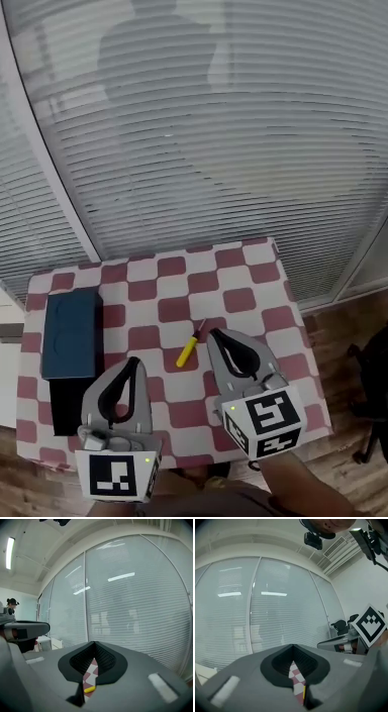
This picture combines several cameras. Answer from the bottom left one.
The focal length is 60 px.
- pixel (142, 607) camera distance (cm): 35.0
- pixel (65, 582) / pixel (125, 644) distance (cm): 114.6
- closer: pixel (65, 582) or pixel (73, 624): pixel (73, 624)
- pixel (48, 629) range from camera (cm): 11.2
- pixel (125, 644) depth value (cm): 39.7
